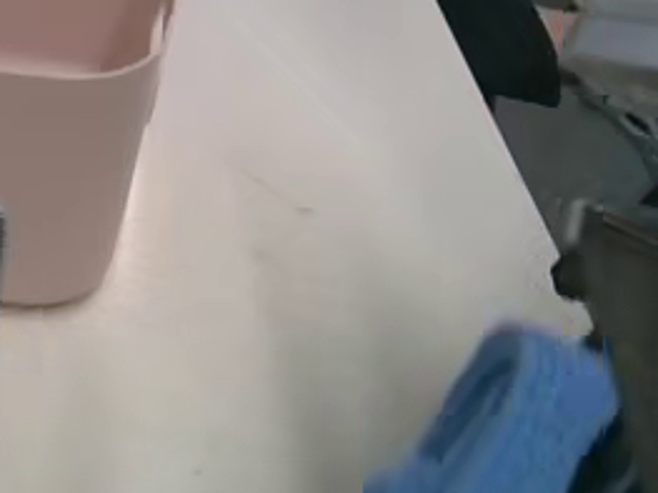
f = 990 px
In camera coordinates, the point at (276, 231) has a depth of 39 centimetres.
In this photo, of the point at (203, 376) and the point at (386, 171), the more distant one is the point at (386, 171).
Of the point at (481, 131) and the point at (246, 336), the one in front from the camera's view is the point at (246, 336).
The direct distance between the point at (481, 131) and the point at (386, 171) works out to 6 centimetres.
The point at (446, 118) appears at a camera distance of 47 centimetres.
The distance between the lens and the point at (96, 424) is 30 centimetres.
